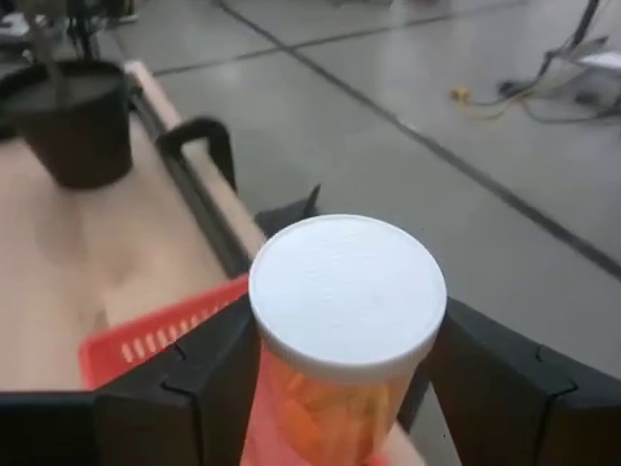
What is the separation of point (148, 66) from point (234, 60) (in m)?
0.573

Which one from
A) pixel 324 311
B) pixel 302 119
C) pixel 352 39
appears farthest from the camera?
pixel 352 39

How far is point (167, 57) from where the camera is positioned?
2.872 metres

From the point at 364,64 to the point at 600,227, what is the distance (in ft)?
5.847

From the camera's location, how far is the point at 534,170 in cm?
194.9

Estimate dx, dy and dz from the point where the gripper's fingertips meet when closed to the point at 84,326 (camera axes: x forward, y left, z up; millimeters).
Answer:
(192, 173, -49)

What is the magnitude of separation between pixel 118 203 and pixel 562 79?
9.581 ft

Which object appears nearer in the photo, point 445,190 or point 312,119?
point 445,190

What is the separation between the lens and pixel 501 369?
6.9 centimetres

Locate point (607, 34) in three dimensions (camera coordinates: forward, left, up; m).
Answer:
(2.860, -1.997, 1.337)

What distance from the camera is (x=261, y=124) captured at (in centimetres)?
220.0

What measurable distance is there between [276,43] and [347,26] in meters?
0.691

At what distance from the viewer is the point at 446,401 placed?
3.52 inches

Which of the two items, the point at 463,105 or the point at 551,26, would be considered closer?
the point at 463,105

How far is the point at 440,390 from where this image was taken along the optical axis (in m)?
0.092

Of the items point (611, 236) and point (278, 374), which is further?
point (611, 236)

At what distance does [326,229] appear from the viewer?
4.09 inches

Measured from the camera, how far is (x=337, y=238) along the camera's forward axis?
101 mm

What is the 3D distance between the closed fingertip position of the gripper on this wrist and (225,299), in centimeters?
16.2

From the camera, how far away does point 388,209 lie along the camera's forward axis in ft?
5.636

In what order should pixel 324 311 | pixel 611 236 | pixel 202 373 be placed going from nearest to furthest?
pixel 202 373 < pixel 324 311 < pixel 611 236

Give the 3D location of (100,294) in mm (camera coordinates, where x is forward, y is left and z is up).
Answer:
(324, 165, -48)

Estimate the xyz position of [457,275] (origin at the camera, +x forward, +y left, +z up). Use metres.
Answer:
(1.464, -0.506, -0.145)

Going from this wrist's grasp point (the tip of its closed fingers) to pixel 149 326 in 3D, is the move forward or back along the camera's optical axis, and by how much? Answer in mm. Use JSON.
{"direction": "forward", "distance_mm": 130}

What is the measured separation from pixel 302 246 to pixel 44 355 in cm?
27.2

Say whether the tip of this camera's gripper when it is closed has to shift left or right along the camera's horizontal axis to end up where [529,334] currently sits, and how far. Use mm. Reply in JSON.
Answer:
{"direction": "right", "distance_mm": 660}

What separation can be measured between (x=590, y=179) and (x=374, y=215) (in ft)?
3.406
